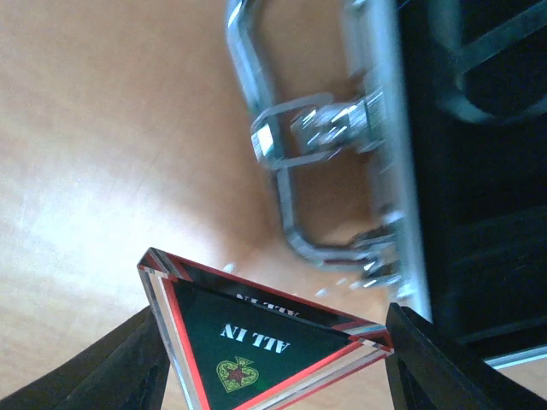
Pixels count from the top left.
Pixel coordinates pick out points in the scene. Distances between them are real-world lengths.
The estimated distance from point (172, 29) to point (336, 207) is 0.088 metres.
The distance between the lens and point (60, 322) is 0.142 metres.
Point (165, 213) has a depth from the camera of 0.132 metres.
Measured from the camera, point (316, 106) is 0.123 metres away.
